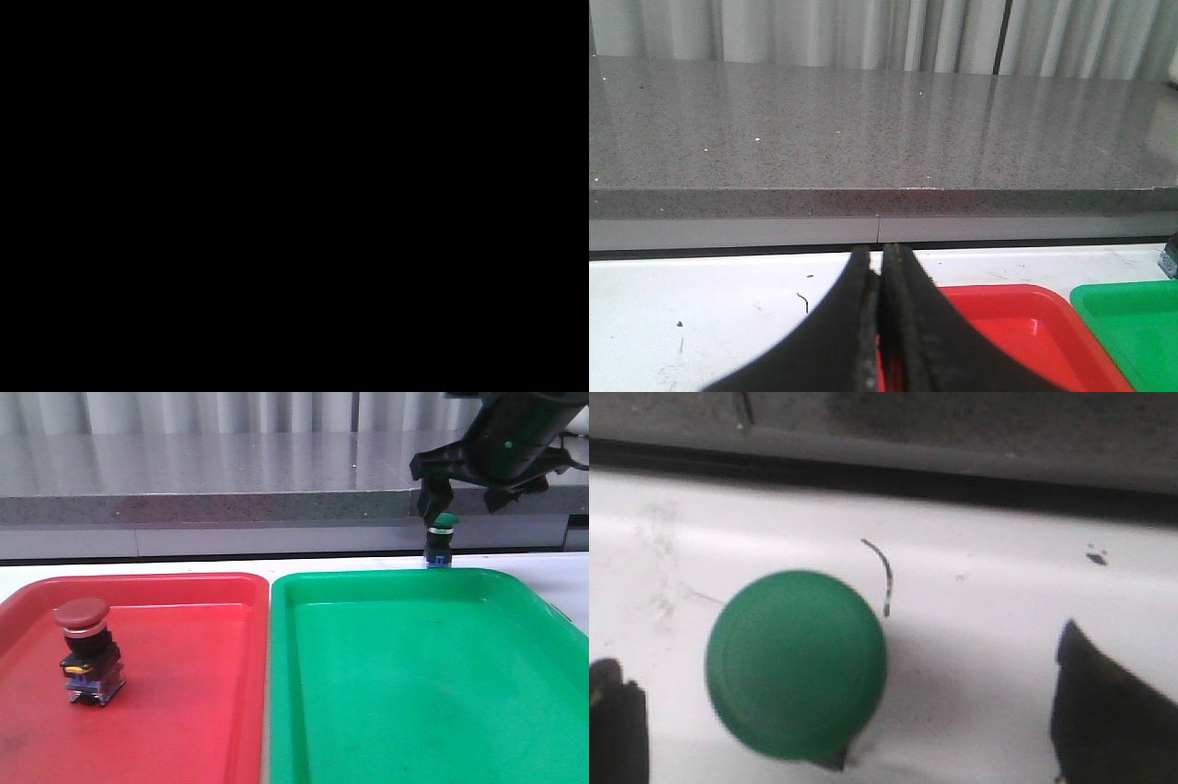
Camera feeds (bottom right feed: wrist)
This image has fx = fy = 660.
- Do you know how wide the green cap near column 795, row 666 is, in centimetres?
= 3.8
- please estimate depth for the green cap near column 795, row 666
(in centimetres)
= 13.7
